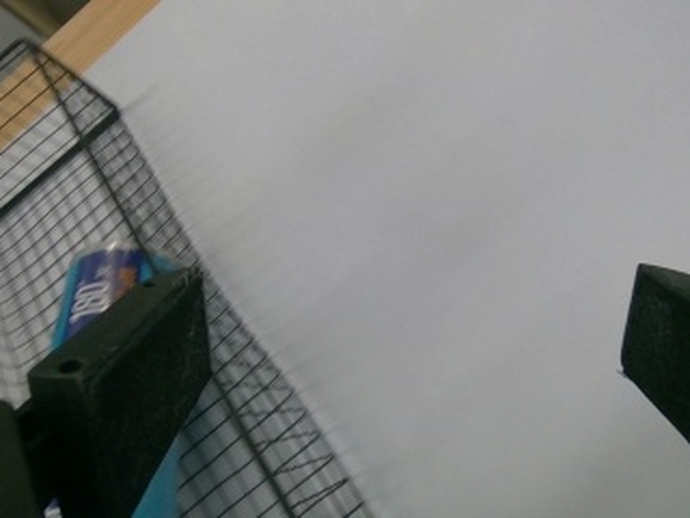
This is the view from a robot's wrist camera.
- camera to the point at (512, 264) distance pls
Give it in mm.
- 234 mm.
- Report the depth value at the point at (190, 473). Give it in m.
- 0.253 m.
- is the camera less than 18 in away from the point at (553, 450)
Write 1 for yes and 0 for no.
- 1
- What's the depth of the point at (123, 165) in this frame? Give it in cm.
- 33.2 cm.
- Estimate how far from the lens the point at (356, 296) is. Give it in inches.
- 10.1 in.
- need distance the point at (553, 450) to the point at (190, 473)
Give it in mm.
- 185 mm.
